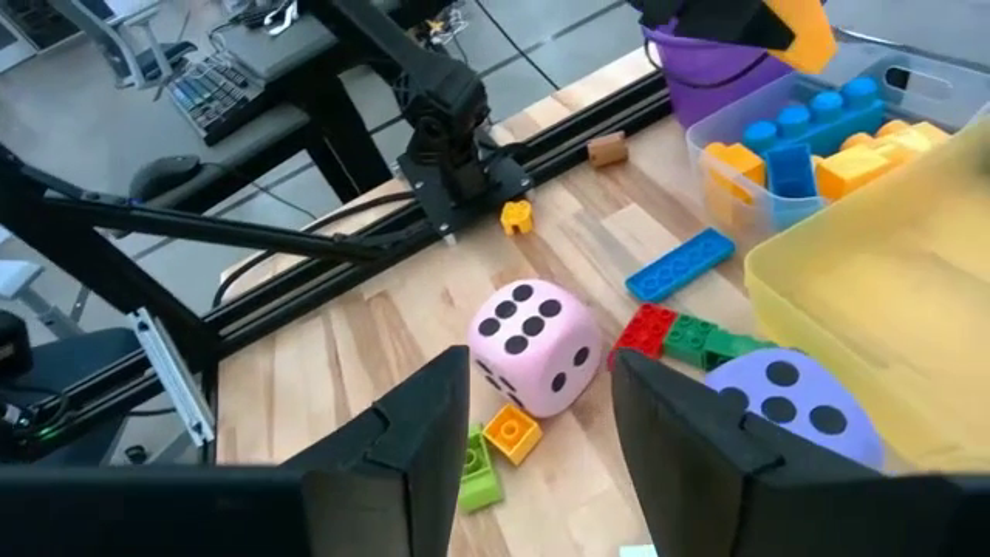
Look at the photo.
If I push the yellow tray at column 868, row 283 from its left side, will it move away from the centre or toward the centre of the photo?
Away from the centre.
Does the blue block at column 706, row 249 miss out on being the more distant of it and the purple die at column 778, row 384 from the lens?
No.
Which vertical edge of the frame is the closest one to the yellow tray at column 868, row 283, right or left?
Right.
